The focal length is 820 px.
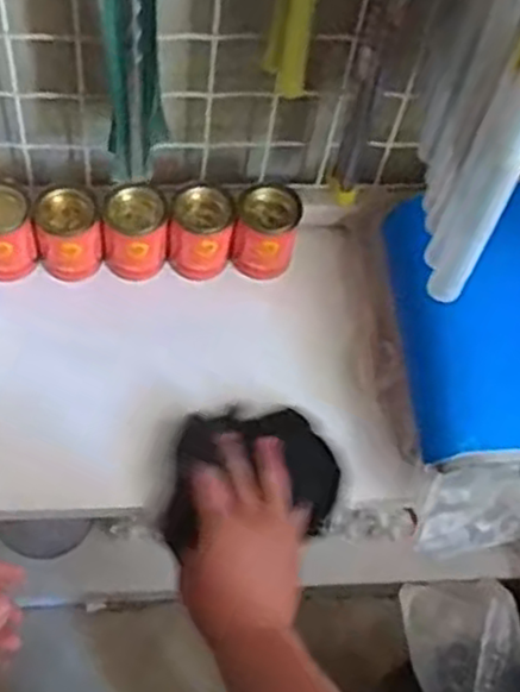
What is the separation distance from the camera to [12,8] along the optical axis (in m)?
0.622

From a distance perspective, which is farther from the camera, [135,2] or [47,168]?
[47,168]

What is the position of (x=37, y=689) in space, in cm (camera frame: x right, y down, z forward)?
(-26.5, 41.0, 91.1)

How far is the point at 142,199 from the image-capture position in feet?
2.337

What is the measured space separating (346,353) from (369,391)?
4.4 centimetres

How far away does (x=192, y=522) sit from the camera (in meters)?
0.615

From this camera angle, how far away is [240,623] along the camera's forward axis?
536 millimetres

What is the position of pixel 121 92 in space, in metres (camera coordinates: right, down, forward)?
(-0.099, -0.175, 0.596)

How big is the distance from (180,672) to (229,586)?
16.76 inches

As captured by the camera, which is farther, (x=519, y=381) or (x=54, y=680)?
(x=54, y=680)

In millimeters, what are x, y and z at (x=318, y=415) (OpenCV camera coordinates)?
(50, 64, 727)

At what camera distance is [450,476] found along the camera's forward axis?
635 millimetres

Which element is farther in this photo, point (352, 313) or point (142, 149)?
point (352, 313)

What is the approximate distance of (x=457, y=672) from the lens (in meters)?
0.739

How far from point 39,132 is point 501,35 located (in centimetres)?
40.3

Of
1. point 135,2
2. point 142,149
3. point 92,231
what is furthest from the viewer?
point 92,231

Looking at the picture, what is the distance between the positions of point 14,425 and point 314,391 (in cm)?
29.0

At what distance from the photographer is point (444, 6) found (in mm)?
638

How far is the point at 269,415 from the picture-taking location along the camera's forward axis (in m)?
0.684

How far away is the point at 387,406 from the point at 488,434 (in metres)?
0.097

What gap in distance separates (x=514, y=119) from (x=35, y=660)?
0.785 m

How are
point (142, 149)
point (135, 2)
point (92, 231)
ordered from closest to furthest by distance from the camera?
point (135, 2), point (142, 149), point (92, 231)

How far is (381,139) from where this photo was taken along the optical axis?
2.467 feet
